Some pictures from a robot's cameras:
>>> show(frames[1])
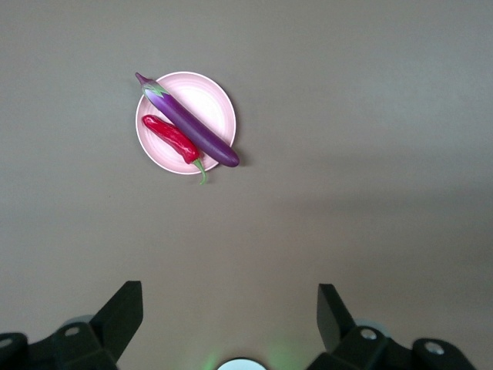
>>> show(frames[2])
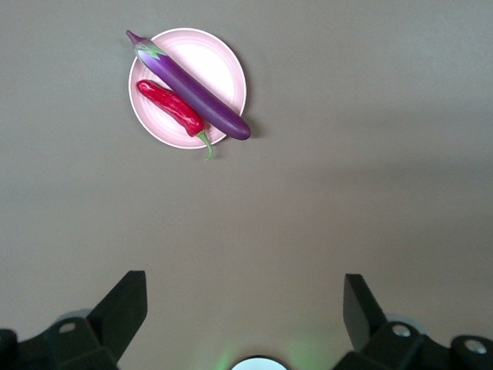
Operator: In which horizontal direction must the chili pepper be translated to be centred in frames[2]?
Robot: right
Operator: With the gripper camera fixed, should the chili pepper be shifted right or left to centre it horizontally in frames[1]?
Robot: right
